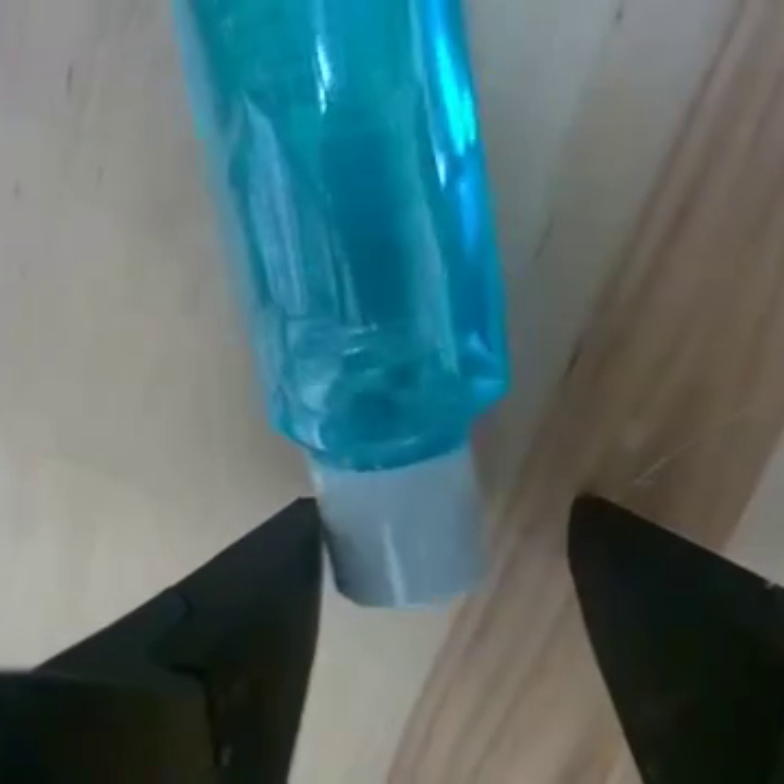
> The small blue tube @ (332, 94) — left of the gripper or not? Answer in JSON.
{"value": true}
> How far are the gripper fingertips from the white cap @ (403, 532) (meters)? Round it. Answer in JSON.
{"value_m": 0.02}
